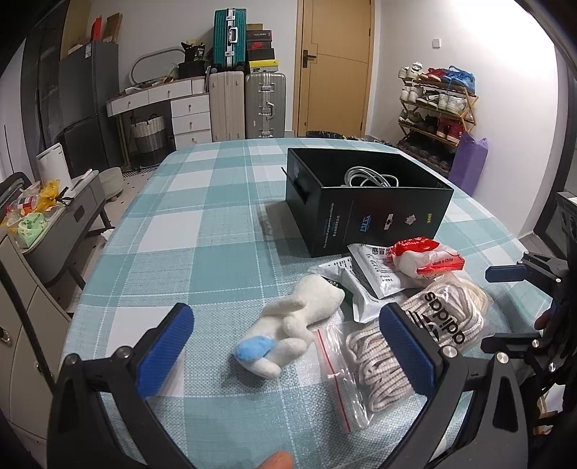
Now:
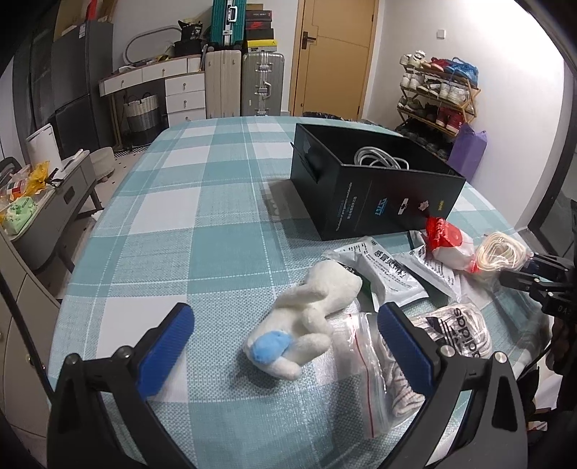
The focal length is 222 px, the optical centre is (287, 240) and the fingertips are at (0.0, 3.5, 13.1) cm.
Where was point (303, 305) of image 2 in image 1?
[284, 314]
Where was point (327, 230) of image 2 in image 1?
[315, 247]
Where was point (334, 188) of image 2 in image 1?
[317, 209]
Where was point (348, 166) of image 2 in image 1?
[328, 188]
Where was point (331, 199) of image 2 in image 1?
[316, 219]
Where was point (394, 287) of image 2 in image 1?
[375, 298]
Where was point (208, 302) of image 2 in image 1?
[206, 312]
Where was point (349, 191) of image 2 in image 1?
[332, 211]
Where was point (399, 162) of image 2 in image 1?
[388, 179]
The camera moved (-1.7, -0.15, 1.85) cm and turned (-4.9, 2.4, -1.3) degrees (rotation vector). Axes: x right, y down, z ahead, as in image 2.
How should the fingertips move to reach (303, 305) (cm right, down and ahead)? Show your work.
Match in image 1: (284, 314)
Lens distortion: small
Corrected for the turn = (284, 314) rotated by (4.9, -2.4, 1.3) degrees = (273, 293)
Parallax in x = 273 - 303 = -30 px
Pixels from centre = 273 - 287 = -14 px
Depth = (focal length * move right - pixels from centre * move ahead) / parallax = (222 * (-1.7) - (-14) * 1.85) / (-30) = (-377.4 - (-25.9)) / (-30) = -351.5 / (-30) = 11.7 cm
Right of the camera: about 0.8 cm
Down from the camera: about 3.6 cm
From the fingertips = (right, down, depth) - fingertips = (0.8, 3.6, 11.7) - (0.0, 3.5, 13.1) = (0.8, 0.1, -1.4) cm
Would closing now pinch that exact spot? yes
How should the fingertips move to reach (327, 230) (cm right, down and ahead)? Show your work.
Match in image 1: (315, 247)
Lens distortion: small
Corrected for the turn = (315, 247) rotated by (4.9, -2.4, 1.3) degrees = (306, 229)
Parallax in x = 306 - 327 = -21 px
Pixels from centre = 306 - 287 = 19 px
Depth = (focal length * move right - pixels from centre * move ahead) / parallax = (222 * (-1.7) - 19 * 1.85) / (-21) = (-377.4 - 35.15) / (-21) = -412.55 / (-21) = 19.6 cm
Right of the camera = (x - centre x) * depth / focal length = (327 - 287) * 19.6 / 222 = 3.5 cm
Down from the camera = (y - centre y) * depth / focal length = (230 - 240) * 19.6 / 222 = -0.9 cm
From the fingertips = (right, down, depth) - fingertips = (3.5, -0.9, 19.6) - (0.0, 3.5, 13.1) = (3.5, -4.4, 6.5) cm
Would closing now pinch that exact spot? no
